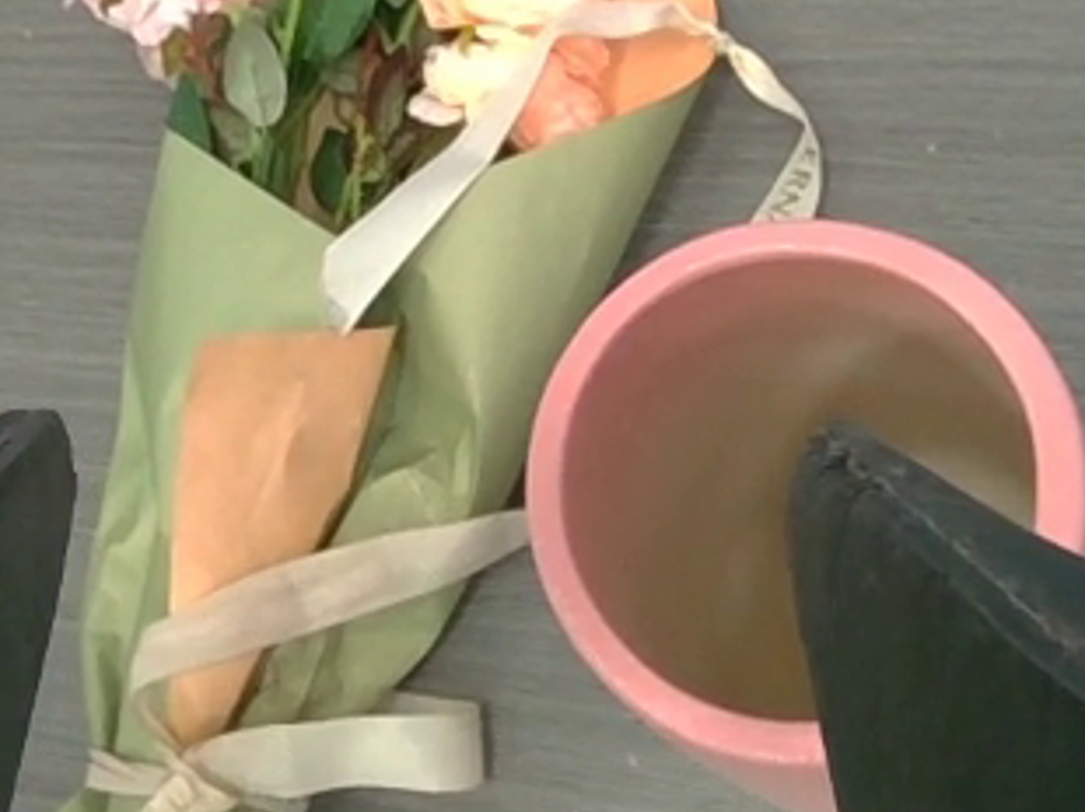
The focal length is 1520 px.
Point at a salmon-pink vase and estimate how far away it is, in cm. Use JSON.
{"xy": [778, 334], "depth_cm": 27.1}
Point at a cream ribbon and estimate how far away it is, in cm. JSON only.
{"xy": [407, 747], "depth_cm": 48.6}
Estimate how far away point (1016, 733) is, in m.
0.091
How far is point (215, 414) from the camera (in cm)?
48.7
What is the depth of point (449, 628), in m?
0.533
